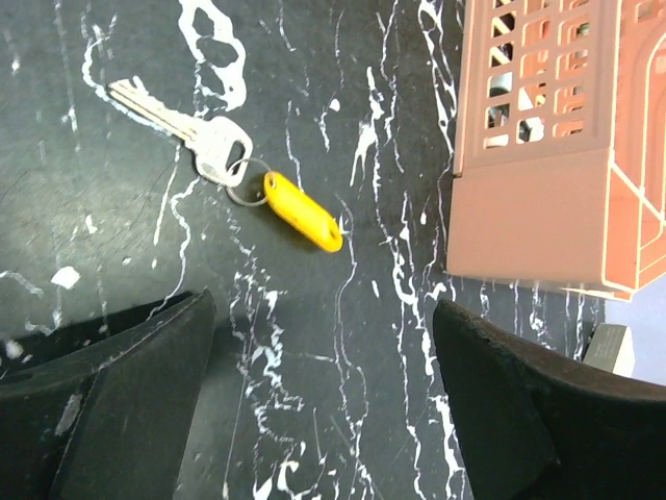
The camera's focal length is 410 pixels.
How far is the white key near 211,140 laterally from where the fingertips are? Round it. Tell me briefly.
Measured left/right from the fingertips, the white key near 211,140 sits 4 cm left.
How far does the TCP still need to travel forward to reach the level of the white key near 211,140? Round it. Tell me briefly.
The approach-axis offset between the TCP and the white key near 211,140 is 5 cm.
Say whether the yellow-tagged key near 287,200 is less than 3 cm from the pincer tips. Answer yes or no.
no
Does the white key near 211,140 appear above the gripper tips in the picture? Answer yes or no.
Yes.
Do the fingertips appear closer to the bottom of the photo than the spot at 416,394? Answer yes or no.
No.
